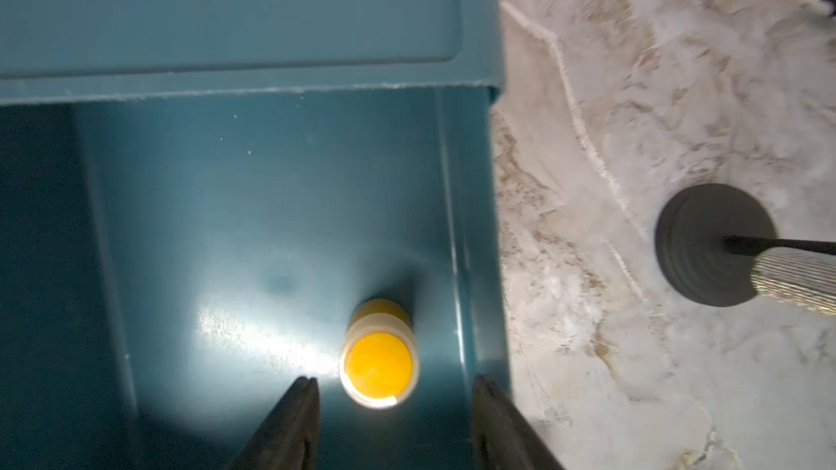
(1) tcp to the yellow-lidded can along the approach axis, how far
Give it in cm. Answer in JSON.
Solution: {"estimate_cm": 2.8}
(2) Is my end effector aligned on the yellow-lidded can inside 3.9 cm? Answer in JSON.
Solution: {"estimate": true}
